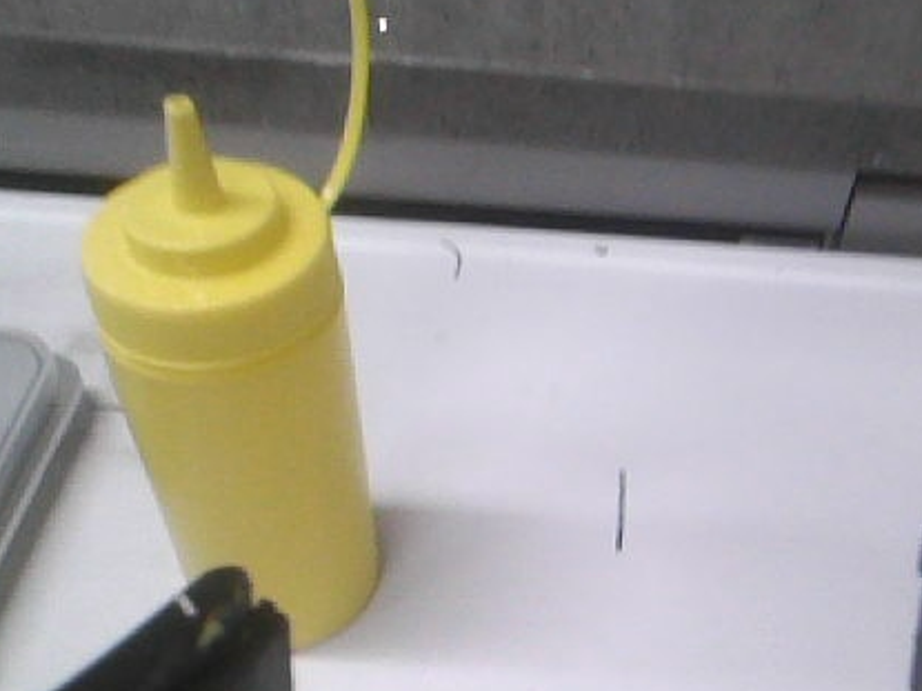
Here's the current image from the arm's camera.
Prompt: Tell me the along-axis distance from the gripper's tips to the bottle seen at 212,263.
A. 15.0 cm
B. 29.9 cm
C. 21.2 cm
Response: A

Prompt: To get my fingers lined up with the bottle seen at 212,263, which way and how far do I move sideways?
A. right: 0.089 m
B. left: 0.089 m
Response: B

